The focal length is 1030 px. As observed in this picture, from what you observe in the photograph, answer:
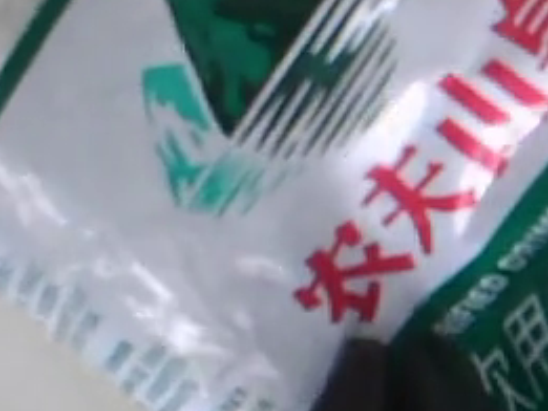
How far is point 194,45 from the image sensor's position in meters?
0.117

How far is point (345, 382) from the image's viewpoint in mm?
104

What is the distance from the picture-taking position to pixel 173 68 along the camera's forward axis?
118mm

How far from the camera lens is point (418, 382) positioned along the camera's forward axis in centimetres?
10.4

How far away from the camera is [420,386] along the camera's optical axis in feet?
0.336

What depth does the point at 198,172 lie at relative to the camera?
0.387ft

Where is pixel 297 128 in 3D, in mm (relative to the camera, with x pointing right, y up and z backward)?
(2, 8, -113)

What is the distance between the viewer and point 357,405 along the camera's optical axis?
0.324 feet

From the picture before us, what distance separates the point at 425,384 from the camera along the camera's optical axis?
0.103 m

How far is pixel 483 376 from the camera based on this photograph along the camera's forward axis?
0.111 meters
